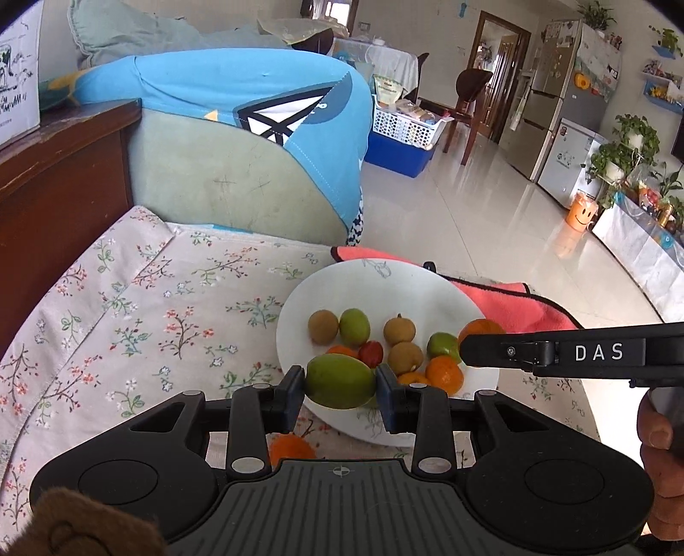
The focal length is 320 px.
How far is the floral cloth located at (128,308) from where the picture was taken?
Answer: Around 27.4 cm.
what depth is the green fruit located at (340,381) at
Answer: The green fruit located at (340,381) sits about 13.8 cm away.
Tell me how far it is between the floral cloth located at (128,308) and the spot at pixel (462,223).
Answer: Around 141.0 cm, point to point.
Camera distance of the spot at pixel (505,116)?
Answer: The depth is 360.6 cm.
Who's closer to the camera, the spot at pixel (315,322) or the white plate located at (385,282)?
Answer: The spot at pixel (315,322) is closer to the camera.
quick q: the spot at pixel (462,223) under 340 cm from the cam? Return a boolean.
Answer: True
